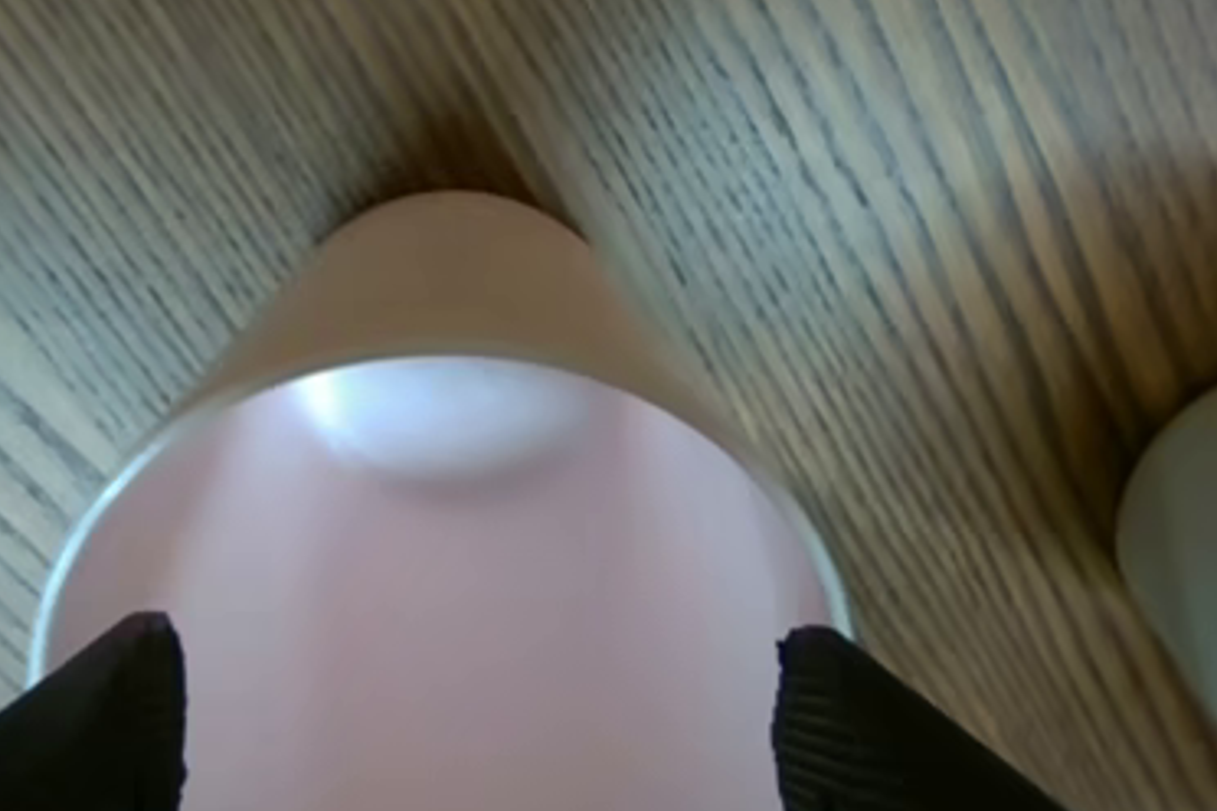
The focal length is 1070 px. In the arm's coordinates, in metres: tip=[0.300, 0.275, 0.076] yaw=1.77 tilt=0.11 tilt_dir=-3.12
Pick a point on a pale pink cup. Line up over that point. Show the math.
Pale pink cup: pixel (443, 524)
Where the gripper would land: (475, 322)
Error right in the picture: about -0.005 m
Error up in the picture: about -0.031 m
Picture right, in the arm's axes = (cos(yaw), sin(yaw)) = (cos(1.77), sin(1.77)) = (-0.198, 0.980)
Picture up, in the arm's axes = (-sin(yaw), cos(yaw)) = (-0.980, -0.198)
Move = error right * picture right + error up * picture up = -0.005 * (-0.198, 0.980) + (-0.031) * (-0.980, -0.198) = (0.031, 0.001) m
Goal = tip + move = (0.300, 0.275) + (0.031, 0.001) = (0.331, 0.276) m
Distance to move = sqrt(0.031^2 + 0.001^2) = 0.031 m
Lined up to begin with (within 0.02 m)? 0.031 >= 0.02, so no
